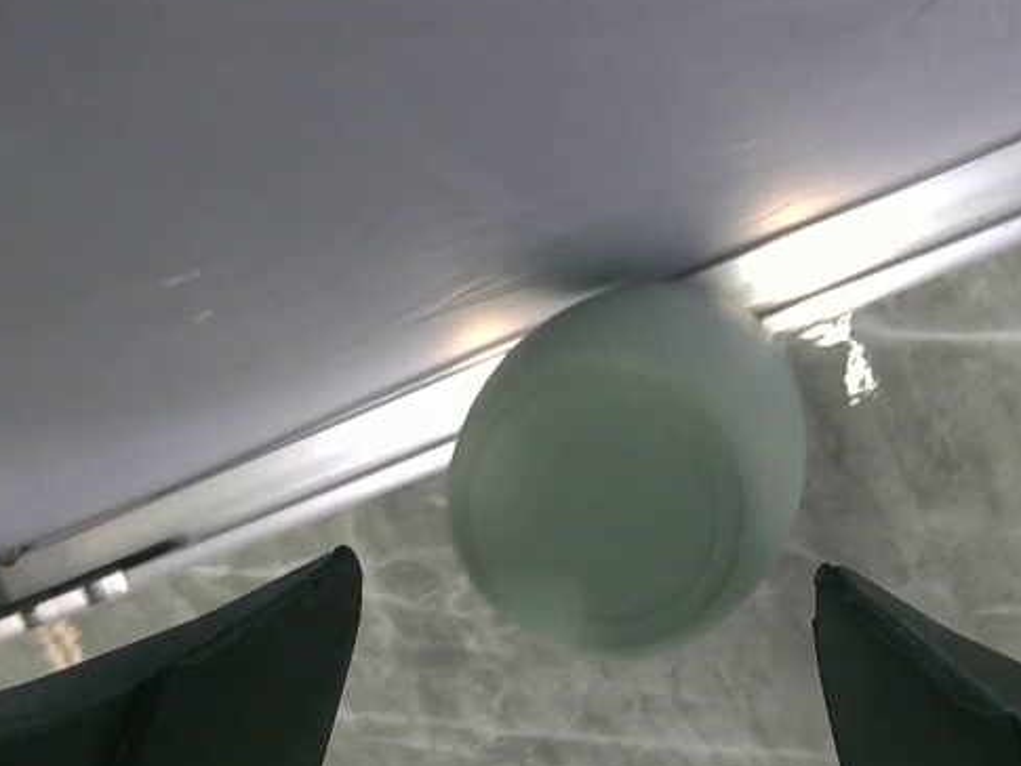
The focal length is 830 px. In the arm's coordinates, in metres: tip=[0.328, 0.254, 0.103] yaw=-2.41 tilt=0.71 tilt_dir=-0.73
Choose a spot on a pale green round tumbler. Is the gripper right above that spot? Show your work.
Pale green round tumbler: pixel (628, 470)
Going straight down, the gripper lands at: (585, 578)
Gap right in the picture ≈ 0.008 m
Gap up in the picture ≈ 0.022 m
Picture right, in the arm's axes = (cos(yaw), sin(yaw)) = (cos(-2.41), sin(-2.41)) = (-0.744, -0.668)
Picture up, in the arm's axes = (-sin(yaw), cos(yaw)) = (0.668, -0.744)
Move = gap right · picture right + gap up · picture up = 0.008 · (-0.744, -0.668) + 0.022 · (0.668, -0.744) = (0.009, -0.022) m
Goal = tip + move = (0.328, 0.254) + (0.009, -0.022) = (0.337, 0.232) m
Length of the move = √(0.009² + (-0.022)²) = 0.024 m
Lined up (within 0.02 m)? 0.024 ≥ 0.02, so no
